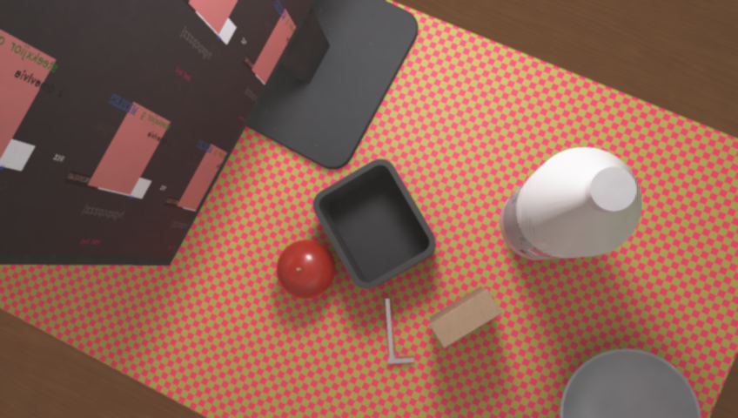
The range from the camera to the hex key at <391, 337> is 71.1 cm.
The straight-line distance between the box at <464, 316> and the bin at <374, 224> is 17.1 cm.
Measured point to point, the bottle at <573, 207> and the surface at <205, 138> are 31.8 cm apart.
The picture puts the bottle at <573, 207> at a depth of 44.1 cm.
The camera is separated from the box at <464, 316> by 61.9 cm.
